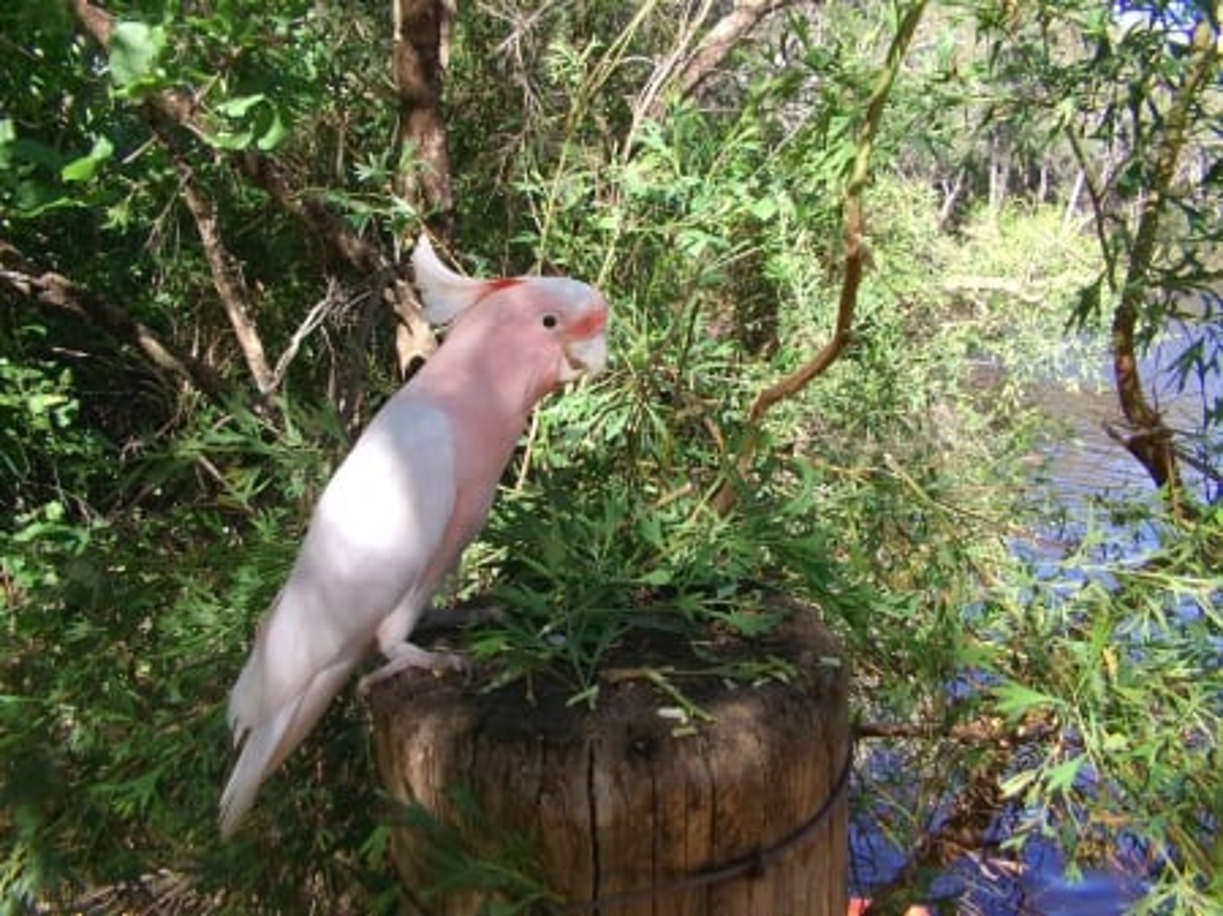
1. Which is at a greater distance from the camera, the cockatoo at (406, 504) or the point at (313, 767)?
The point at (313, 767).
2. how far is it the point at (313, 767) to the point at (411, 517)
Roughly 252 millimeters.
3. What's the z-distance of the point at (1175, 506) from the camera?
Roughly 1104 millimeters.
